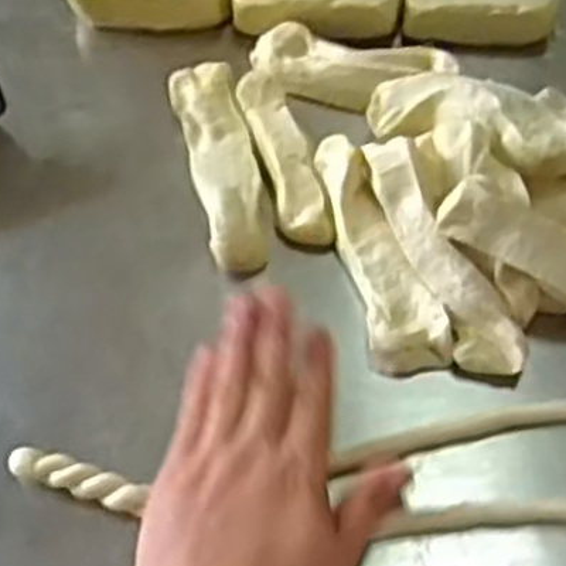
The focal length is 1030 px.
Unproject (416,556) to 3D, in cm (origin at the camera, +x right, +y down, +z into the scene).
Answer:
(6.7, 13.7, 50.2)

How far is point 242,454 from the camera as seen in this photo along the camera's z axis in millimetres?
510

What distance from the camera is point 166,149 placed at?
0.669 metres

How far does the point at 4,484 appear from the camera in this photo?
0.551m

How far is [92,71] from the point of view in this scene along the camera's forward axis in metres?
0.715

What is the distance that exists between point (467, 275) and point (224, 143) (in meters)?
0.179

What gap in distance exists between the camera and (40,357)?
1.924 ft

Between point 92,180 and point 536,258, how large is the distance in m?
0.275

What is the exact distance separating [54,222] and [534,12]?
327mm

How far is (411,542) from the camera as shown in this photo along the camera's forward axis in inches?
19.99

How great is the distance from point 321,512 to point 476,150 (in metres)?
0.233

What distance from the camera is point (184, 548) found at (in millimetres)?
479

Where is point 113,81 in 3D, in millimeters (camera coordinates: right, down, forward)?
(-106, -127, 705)

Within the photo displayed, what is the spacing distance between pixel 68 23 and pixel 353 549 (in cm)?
42.5

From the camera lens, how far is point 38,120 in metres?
0.693

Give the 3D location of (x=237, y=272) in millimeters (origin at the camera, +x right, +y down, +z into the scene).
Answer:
(-26, -5, 618)

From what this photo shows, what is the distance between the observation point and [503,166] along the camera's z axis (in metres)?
0.597
